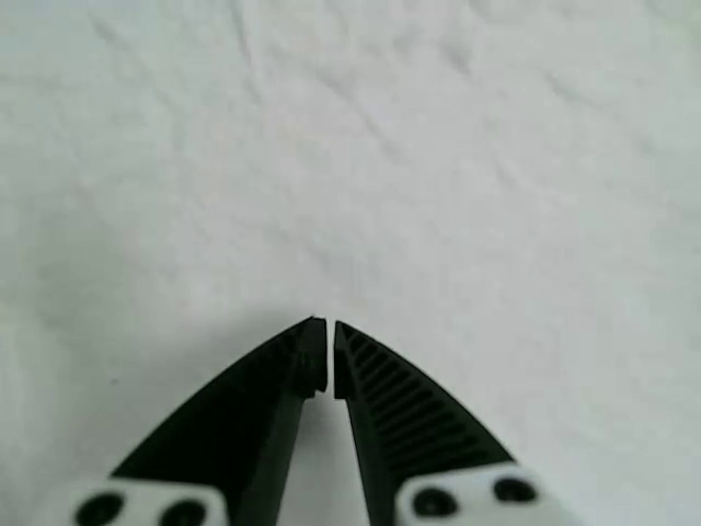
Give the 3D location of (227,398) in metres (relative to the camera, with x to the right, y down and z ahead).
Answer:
(-0.025, 0.027, 0.099)

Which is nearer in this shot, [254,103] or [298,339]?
[298,339]

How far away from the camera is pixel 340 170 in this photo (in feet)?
0.49

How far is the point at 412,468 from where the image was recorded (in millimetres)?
83

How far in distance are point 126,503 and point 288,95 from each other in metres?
0.12

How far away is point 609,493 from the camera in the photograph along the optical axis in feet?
0.42

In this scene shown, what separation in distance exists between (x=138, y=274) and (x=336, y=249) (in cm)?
6.3

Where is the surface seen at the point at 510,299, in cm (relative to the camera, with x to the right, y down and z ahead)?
(4.5, 1.0, 13.8)

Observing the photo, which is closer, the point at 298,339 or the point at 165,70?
the point at 298,339

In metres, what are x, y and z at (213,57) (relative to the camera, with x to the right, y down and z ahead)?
(-0.045, -0.067, 0.162)

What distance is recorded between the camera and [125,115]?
0.16m

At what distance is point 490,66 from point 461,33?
1.4 centimetres

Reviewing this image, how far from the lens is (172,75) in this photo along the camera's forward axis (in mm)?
163

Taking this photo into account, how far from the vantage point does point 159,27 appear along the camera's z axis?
167 millimetres

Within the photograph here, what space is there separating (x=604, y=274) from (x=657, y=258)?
15mm

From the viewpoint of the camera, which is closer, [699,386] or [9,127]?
[699,386]

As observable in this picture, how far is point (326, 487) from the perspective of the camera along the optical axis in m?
0.14

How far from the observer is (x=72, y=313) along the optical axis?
15.7cm

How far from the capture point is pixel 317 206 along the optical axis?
0.15m

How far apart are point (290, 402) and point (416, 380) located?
1.07 inches
